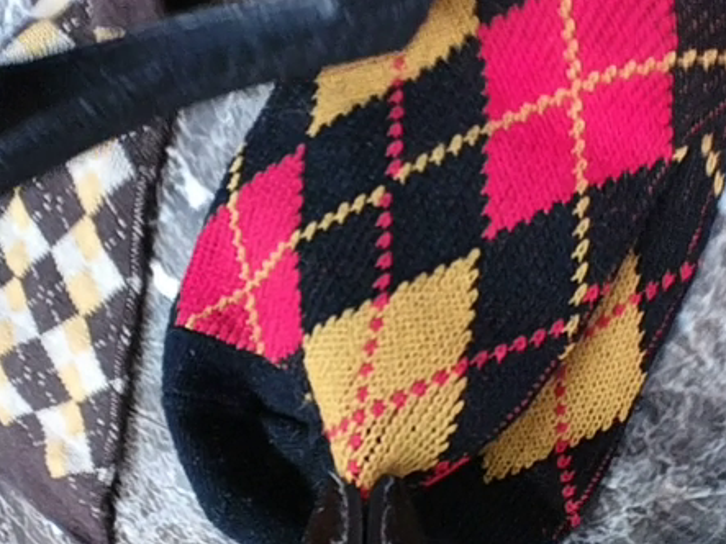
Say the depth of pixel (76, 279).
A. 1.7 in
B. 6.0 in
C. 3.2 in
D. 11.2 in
B
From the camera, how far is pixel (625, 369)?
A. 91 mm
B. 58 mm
A
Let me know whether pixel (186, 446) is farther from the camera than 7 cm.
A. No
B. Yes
B
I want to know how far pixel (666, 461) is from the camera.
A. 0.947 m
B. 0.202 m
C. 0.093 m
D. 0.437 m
C
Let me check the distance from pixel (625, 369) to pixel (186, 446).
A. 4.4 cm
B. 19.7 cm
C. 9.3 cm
C
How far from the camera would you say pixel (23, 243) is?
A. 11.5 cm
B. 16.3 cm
B
